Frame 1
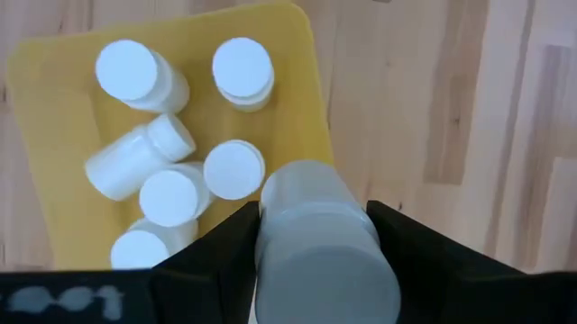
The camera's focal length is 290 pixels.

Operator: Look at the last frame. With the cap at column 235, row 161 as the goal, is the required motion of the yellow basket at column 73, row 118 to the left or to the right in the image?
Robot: right
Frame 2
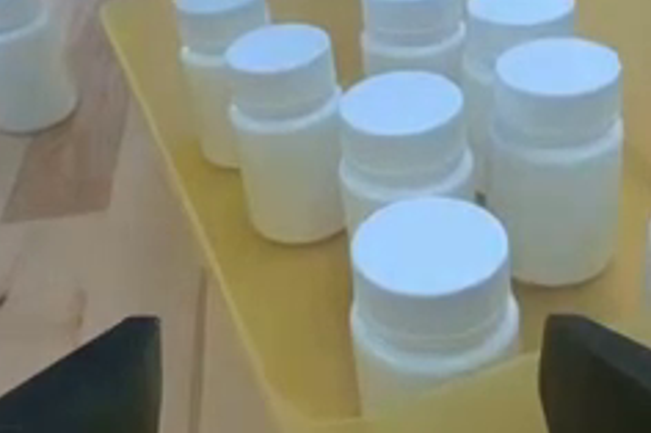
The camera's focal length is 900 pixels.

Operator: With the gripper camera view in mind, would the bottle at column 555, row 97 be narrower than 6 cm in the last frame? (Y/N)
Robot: Y
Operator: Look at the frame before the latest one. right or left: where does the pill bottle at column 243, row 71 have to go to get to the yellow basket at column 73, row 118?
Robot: left
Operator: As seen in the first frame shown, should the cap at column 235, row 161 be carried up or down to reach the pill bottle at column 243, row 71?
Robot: up
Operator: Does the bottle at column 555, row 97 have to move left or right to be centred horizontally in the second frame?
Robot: left
